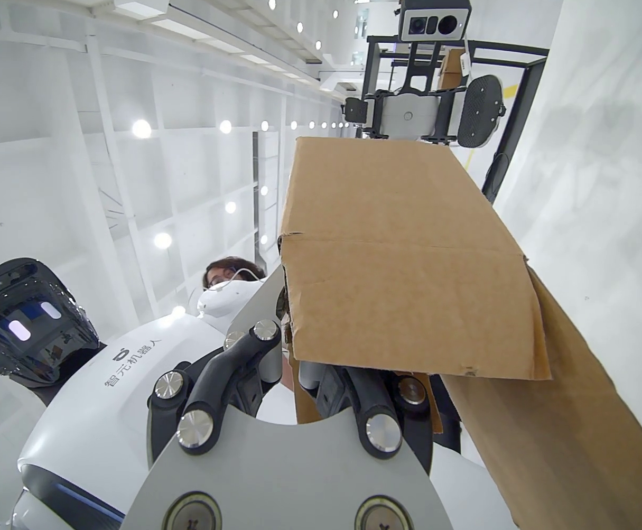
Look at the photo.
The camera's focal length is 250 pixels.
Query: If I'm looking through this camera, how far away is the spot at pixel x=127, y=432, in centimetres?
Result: 24.0
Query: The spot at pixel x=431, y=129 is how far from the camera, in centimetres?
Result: 27.0
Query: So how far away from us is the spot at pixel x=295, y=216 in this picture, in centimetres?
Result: 8.2
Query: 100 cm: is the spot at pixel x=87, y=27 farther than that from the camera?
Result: yes
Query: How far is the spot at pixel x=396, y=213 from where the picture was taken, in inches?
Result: 3.4
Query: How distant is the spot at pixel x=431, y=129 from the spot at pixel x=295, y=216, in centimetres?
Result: 25.9
